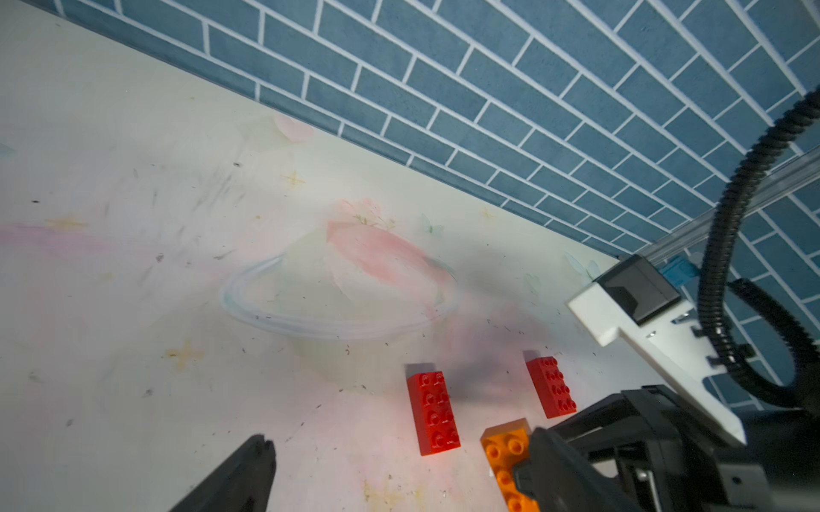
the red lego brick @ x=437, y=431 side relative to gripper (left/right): right
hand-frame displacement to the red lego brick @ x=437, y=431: right: 32 mm, down: 141 mm, forward: 105 mm
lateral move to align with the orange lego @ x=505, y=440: right: 63 mm
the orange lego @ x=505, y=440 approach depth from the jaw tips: 50 mm
